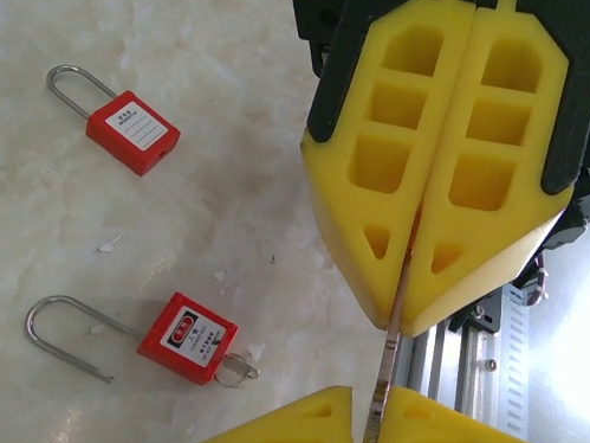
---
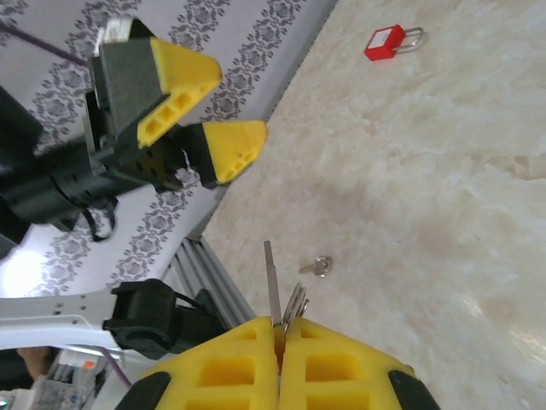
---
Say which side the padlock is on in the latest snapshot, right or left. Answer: Right.
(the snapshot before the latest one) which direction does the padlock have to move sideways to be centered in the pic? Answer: Right.
